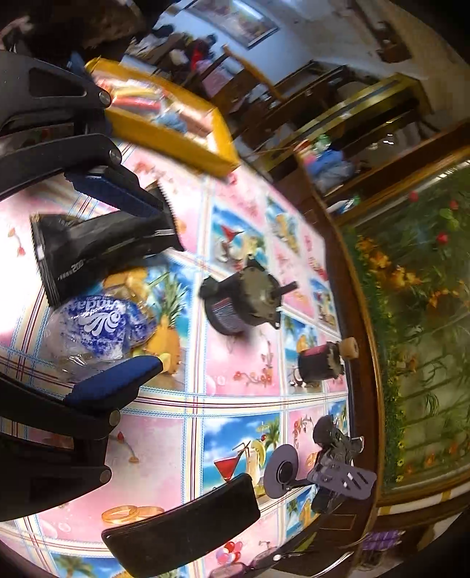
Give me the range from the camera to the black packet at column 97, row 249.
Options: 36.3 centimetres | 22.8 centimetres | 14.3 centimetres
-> 14.3 centimetres
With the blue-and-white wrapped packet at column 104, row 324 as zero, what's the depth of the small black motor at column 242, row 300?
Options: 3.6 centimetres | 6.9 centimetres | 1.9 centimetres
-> 6.9 centimetres
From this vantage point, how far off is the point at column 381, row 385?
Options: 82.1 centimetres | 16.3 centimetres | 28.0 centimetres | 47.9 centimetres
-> 82.1 centimetres
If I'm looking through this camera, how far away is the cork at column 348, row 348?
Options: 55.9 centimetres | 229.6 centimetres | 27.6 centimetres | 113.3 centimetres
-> 27.6 centimetres
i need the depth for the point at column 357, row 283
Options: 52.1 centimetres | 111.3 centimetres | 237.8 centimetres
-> 111.3 centimetres
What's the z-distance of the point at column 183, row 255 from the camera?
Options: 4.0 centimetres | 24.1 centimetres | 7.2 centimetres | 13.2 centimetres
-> 24.1 centimetres
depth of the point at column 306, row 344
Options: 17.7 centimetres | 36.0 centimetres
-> 36.0 centimetres
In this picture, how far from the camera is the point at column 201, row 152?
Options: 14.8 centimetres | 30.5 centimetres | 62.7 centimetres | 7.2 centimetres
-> 30.5 centimetres
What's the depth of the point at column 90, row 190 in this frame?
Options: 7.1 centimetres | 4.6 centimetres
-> 7.1 centimetres
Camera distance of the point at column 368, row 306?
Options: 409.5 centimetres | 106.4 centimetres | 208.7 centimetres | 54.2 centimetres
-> 106.4 centimetres
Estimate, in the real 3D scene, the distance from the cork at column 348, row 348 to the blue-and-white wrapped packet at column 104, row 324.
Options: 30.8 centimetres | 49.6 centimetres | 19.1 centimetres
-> 30.8 centimetres
